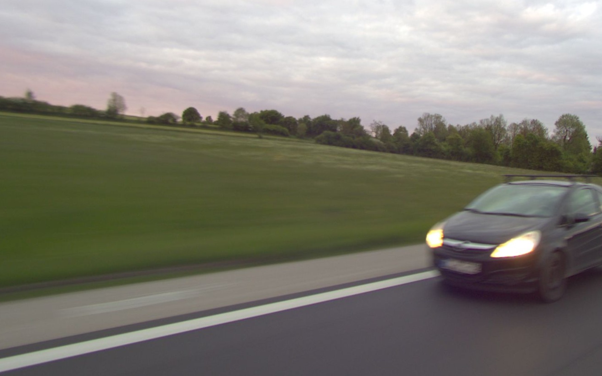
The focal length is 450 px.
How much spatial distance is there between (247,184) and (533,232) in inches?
758

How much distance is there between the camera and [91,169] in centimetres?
2360

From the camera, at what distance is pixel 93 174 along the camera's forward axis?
22.7 metres

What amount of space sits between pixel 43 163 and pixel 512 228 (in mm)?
25241

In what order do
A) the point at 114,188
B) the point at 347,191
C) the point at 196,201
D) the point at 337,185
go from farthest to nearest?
the point at 337,185, the point at 347,191, the point at 114,188, the point at 196,201

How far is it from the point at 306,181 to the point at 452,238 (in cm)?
2285

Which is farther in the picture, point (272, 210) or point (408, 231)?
point (272, 210)

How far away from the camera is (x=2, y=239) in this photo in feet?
34.0

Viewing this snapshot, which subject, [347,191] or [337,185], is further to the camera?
[337,185]

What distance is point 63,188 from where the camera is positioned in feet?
56.2

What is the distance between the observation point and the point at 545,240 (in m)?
5.29

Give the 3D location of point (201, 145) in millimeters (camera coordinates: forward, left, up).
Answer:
(63189, 13349, 5585)

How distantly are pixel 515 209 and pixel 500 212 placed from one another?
0.88 ft

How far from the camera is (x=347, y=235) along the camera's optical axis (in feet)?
32.0

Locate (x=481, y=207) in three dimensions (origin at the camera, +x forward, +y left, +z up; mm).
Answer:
(6692, -2754, -288)

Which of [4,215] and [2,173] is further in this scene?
[2,173]

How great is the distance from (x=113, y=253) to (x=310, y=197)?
47.2 ft

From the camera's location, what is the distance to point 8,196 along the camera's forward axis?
587 inches

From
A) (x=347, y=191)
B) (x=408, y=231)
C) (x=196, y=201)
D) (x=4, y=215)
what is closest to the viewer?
(x=408, y=231)

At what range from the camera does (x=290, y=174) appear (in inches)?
1295

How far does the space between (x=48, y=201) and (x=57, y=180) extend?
5331 mm

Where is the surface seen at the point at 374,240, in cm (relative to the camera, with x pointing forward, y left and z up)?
(987, -161, -110)

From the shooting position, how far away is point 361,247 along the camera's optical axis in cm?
942
